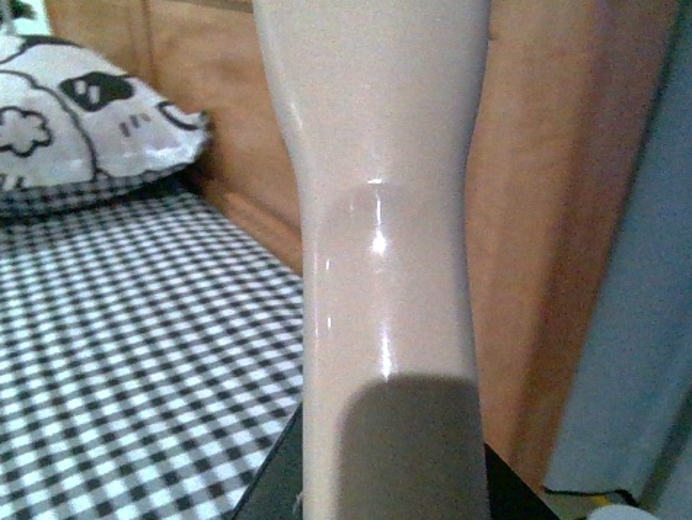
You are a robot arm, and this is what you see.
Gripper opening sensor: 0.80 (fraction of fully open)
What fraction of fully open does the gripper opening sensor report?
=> The gripper opening sensor reports 0.80 of fully open.
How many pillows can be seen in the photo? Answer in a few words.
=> Just one pillow.
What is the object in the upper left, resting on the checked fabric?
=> It is a pillow with a black-and-white cartoon design.
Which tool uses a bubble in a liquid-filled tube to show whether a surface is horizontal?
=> A spirit level uses a bubble in a tube to show whether a surface is horizontal.
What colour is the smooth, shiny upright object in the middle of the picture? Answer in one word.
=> Beige
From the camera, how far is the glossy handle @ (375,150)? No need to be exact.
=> Approximately 8 cm
